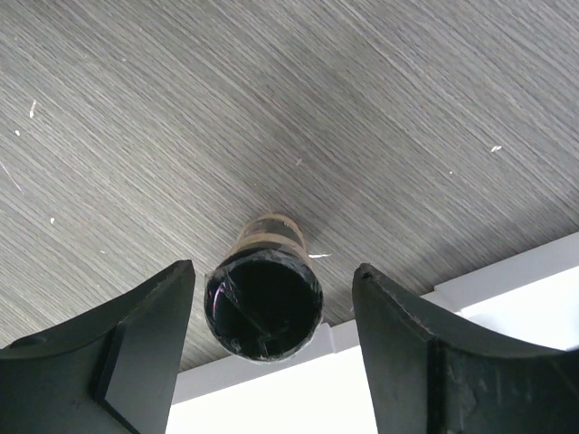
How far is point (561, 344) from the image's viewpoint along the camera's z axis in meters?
0.239

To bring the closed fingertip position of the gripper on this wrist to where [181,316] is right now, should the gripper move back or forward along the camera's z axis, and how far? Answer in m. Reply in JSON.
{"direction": "back", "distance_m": 0.018}

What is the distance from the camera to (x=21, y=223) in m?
0.236

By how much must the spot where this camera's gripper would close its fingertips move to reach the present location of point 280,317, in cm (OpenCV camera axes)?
(0.5, 1.6, -1.2)

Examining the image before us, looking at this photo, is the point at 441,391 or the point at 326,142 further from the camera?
the point at 326,142

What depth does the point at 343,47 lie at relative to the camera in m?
0.221

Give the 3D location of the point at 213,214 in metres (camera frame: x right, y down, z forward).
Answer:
(-0.046, -0.001, 0.234)

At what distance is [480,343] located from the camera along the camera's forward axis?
0.236 feet

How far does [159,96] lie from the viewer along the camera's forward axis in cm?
22.5

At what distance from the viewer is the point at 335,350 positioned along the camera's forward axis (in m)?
0.206

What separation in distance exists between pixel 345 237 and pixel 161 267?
0.374ft

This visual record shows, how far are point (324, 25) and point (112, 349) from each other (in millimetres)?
203

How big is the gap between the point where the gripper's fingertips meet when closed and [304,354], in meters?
0.084

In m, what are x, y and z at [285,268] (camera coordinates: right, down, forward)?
(-0.002, 0.018, 0.139)

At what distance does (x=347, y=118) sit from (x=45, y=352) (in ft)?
0.646

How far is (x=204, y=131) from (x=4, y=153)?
0.405ft

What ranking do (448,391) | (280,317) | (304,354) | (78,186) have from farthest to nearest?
(78,186) → (304,354) → (280,317) → (448,391)

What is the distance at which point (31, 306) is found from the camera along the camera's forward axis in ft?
0.799

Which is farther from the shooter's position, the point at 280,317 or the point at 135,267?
the point at 135,267

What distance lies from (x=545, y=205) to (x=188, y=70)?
0.725 feet

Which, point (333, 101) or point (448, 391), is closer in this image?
point (448, 391)

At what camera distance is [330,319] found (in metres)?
0.242

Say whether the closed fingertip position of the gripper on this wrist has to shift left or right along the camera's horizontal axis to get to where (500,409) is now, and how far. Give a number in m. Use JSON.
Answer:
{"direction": "right", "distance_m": 0.038}

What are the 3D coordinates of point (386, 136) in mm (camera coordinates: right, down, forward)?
(56, -46, 227)

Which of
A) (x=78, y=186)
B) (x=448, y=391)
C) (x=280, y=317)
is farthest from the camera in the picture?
(x=78, y=186)

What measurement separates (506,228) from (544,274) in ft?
0.133

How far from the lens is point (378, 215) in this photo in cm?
23.3
